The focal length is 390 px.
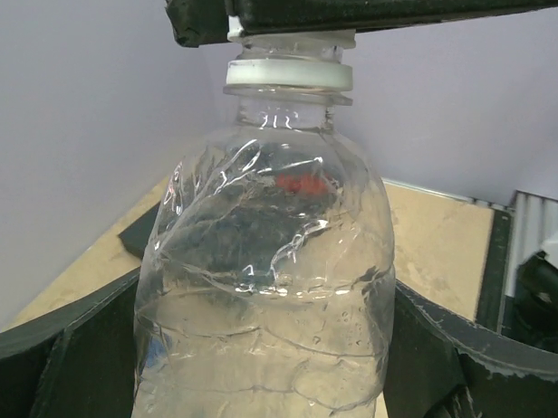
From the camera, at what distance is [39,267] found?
70.2 cm

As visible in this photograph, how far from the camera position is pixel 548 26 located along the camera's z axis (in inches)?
23.04

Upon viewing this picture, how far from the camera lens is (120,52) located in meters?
0.74

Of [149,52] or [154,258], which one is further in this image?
[149,52]

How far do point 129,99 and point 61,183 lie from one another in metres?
0.21

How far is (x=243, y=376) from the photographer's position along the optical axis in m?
0.09

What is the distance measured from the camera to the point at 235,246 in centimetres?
9.1

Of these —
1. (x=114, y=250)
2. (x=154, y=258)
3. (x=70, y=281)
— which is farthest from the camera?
(x=114, y=250)

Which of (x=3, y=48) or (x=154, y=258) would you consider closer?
(x=154, y=258)

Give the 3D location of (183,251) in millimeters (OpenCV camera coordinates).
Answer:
(-23, 10, 95)

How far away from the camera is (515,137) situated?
71.5 cm

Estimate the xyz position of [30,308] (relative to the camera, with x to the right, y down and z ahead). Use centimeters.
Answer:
(-44.1, 17.7, 68.8)

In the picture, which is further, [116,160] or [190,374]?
[116,160]

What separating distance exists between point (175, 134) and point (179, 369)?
892 millimetres

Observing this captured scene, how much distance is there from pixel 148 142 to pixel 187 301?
32.70 inches

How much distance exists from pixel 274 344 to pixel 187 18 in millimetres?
81

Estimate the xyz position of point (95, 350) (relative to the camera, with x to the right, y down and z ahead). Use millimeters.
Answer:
(-46, 36, 98)

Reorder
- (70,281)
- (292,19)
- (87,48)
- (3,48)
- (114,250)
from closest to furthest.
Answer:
(292,19) → (3,48) → (87,48) → (70,281) → (114,250)

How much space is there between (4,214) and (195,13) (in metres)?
0.68

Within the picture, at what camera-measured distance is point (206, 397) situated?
9.4 centimetres

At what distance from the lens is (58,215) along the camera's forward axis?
0.71 metres

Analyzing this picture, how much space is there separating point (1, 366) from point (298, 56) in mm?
85

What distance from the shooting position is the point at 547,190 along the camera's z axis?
0.75m
